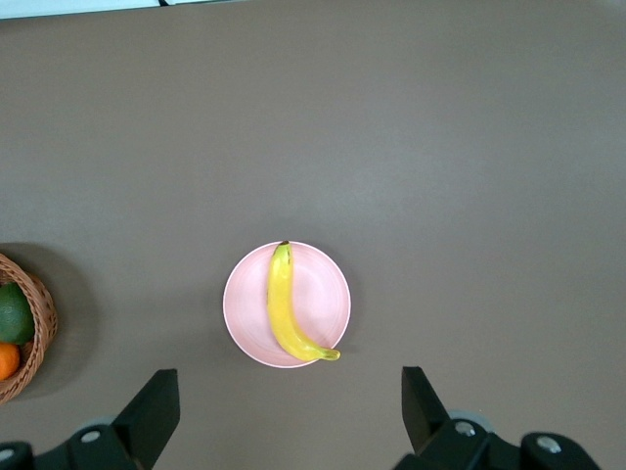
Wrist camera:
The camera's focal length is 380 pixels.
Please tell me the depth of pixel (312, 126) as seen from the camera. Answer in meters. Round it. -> Around 0.61 meters
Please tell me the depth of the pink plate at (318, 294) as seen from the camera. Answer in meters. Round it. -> Around 0.61 meters
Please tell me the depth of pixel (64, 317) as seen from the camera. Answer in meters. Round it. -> Around 0.61 meters
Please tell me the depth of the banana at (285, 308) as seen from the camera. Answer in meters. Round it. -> Around 0.57 meters
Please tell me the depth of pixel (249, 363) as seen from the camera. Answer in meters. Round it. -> Around 0.61 meters
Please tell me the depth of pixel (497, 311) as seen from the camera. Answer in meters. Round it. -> Around 0.62 meters
